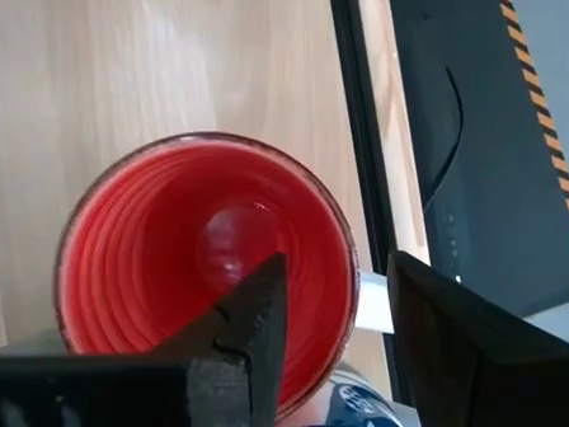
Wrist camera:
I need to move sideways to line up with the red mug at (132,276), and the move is 7.2 centimeters left.
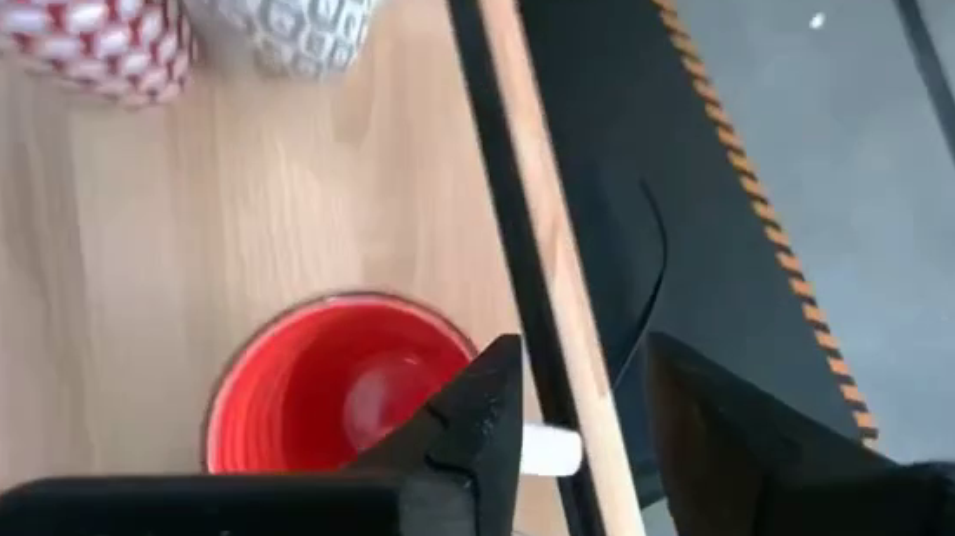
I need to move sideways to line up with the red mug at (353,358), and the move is 9.1 centimeters left.
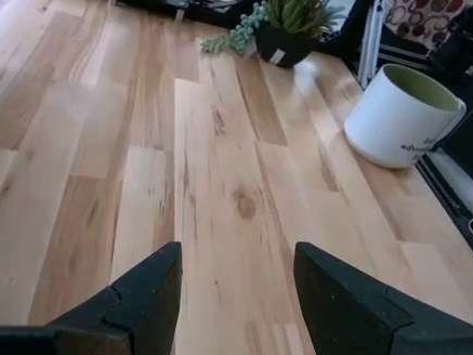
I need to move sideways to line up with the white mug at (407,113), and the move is 19.8 centimeters right.
